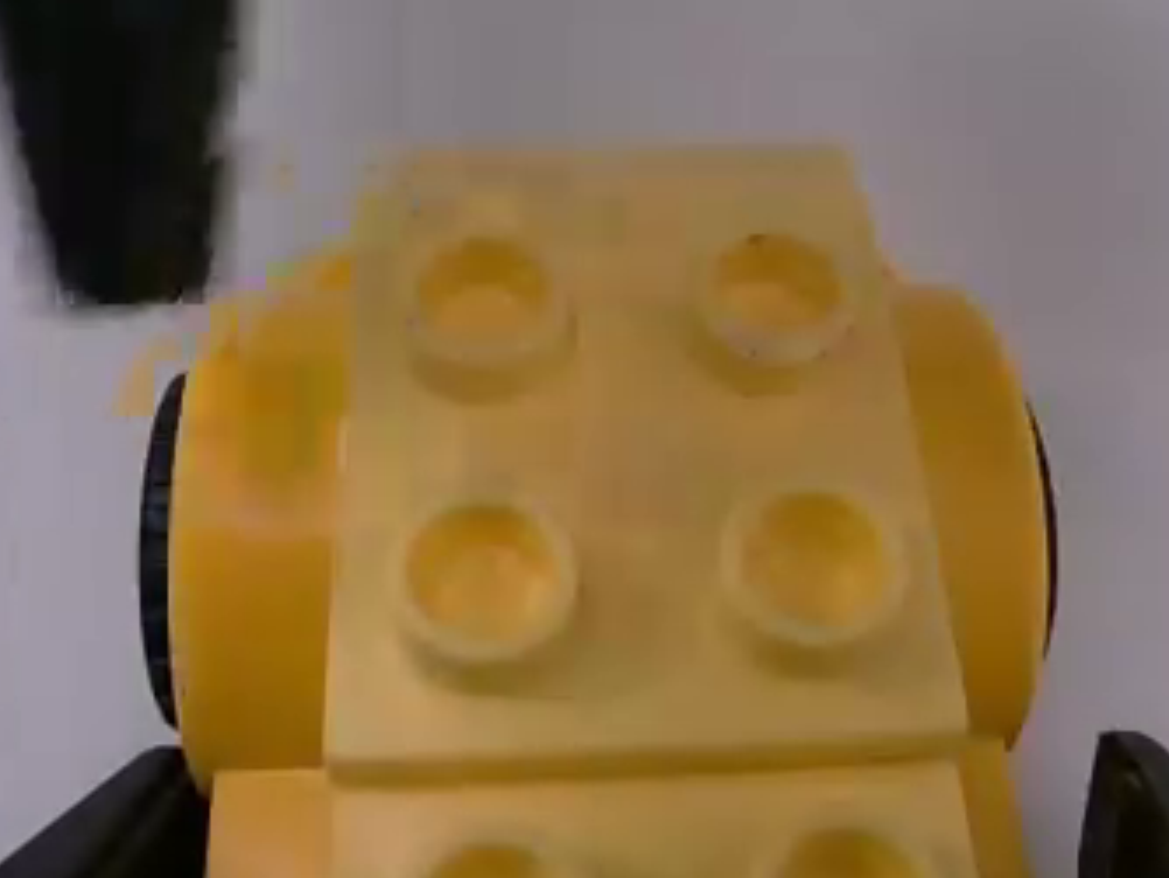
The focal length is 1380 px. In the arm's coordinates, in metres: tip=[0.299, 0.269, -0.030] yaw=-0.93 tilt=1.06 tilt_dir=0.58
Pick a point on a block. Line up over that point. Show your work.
Block: at (635, 533)
Going straight down, the gripper lands at: (644, 823)
Error right in the picture ≈ -0.002 m
Error up in the picture ≈ 0.007 m
Picture right, in the arm's axes = (cos(yaw), sin(yaw)) = (cos(-0.93), sin(-0.93)) = (0.598, -0.802)
Picture up, in the arm's axes = (-sin(yaw), cos(yaw)) = (0.802, 0.598)
Move = error right × picture right + error up × picture up = -0.002 × (0.598, -0.802) + 0.007 × (0.802, 0.598) = (0.004, 0.006) m
New position = tip + move = (0.299, 0.269) + (0.004, 0.006) = (0.303, 0.275) m
Length of the move = √(0.004² + 0.006²) = 0.007 m
Lined up before the move (within 0.02 m)? 0.007 < 0.02, so yes
